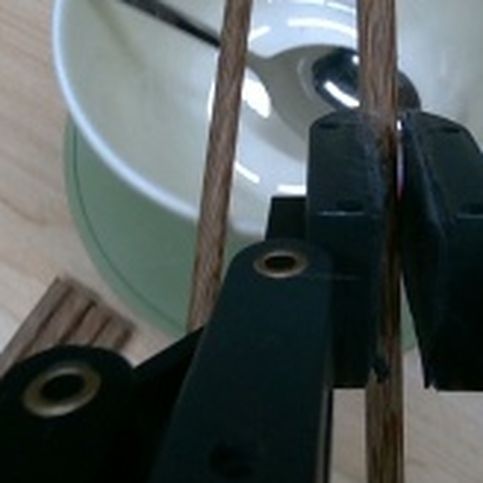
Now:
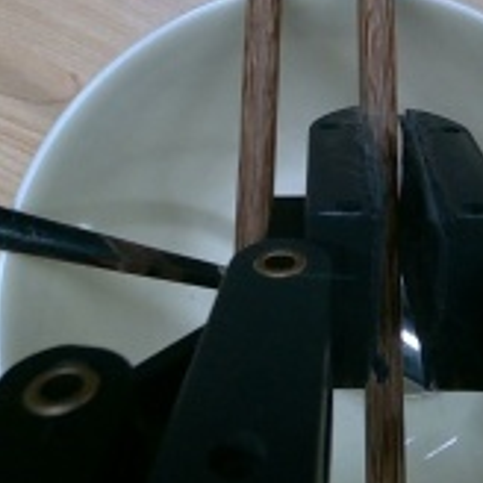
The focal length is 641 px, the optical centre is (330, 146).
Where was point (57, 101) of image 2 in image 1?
out of view
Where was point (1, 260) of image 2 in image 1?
out of view
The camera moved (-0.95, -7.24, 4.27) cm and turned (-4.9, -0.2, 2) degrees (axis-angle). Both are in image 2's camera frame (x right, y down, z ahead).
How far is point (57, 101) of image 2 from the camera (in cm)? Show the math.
Same point in image 1: out of view, so can't triangulate
Depth ≈ 19.9 cm
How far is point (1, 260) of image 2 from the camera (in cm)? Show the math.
Same point in image 1: out of view, so can't triangulate
Depth ≈ 11.3 cm
